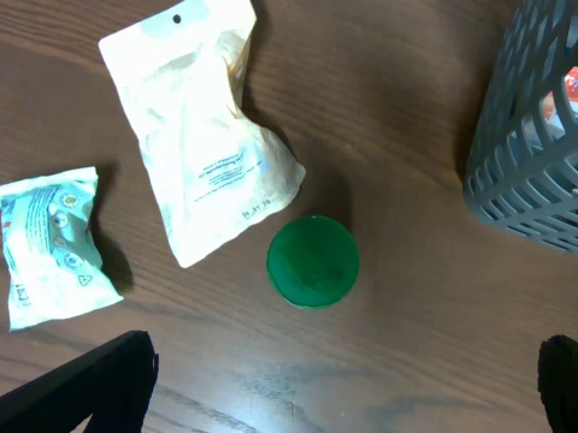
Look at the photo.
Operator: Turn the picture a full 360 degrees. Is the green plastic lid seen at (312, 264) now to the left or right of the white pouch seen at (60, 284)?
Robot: right
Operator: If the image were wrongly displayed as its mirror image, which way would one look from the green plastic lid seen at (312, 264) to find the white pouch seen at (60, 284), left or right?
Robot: right
